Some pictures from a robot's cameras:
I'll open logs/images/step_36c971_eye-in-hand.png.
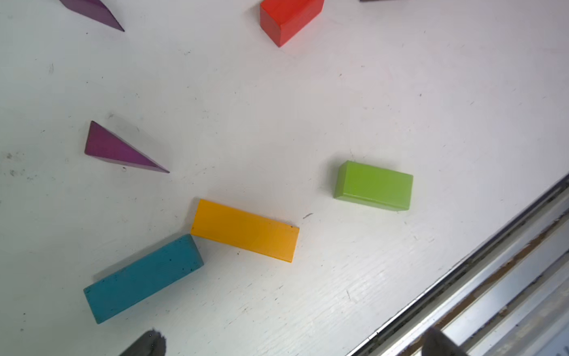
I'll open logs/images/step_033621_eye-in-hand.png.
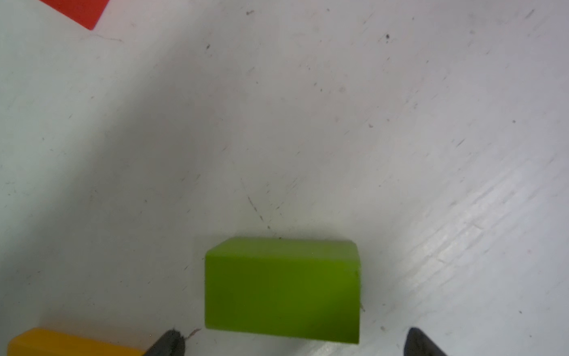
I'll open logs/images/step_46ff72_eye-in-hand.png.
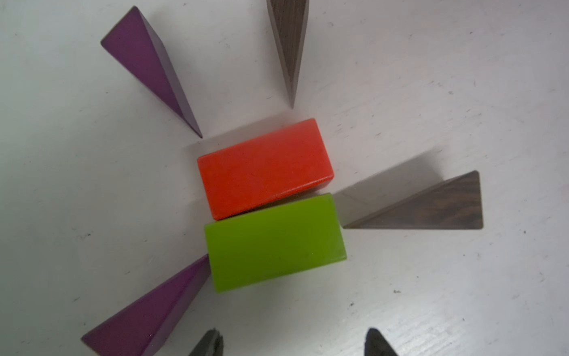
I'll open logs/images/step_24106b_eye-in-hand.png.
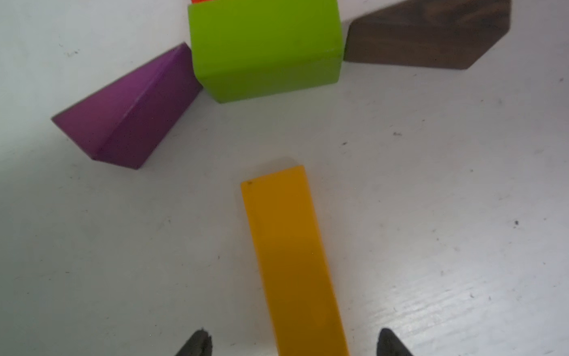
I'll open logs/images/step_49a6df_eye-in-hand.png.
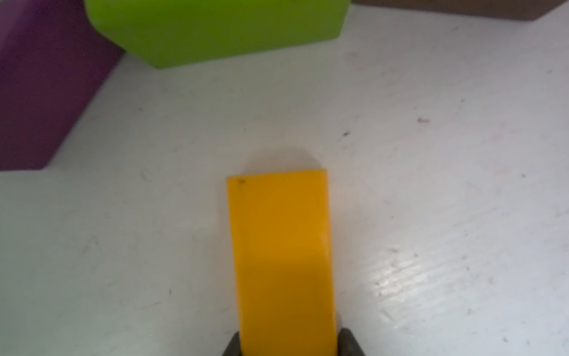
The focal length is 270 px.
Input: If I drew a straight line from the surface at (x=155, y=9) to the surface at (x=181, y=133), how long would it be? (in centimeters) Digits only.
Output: 3.7
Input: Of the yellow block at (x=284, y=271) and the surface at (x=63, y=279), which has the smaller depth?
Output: yellow block at (x=284, y=271)
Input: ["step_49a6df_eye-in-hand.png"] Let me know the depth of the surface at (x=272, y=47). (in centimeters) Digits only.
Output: 8.7
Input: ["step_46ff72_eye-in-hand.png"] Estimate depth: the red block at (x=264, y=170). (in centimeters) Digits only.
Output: 12.8
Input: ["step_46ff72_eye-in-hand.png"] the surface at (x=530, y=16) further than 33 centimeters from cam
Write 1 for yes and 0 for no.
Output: 0
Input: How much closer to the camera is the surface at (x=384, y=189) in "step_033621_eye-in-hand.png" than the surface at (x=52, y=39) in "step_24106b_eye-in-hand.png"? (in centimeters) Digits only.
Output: 3.3
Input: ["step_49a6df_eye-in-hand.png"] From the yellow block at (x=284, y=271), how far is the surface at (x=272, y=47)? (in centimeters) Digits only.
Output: 6.4
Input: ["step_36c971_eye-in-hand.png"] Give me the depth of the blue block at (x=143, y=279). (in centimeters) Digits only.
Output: 22.5
